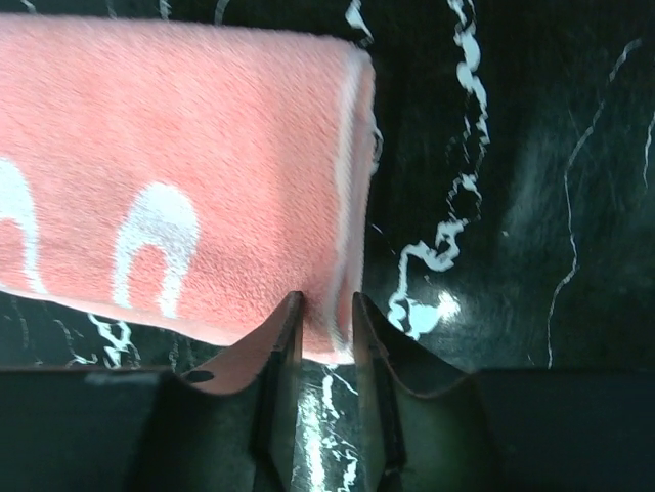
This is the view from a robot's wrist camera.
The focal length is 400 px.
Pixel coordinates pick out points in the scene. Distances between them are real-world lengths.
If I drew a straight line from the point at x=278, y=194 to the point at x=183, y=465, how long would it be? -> 10.7 centimeters or so.
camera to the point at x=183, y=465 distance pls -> It's 4.4 centimeters away.
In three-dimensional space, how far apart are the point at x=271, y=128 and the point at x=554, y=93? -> Best guess: 9.5 centimeters.
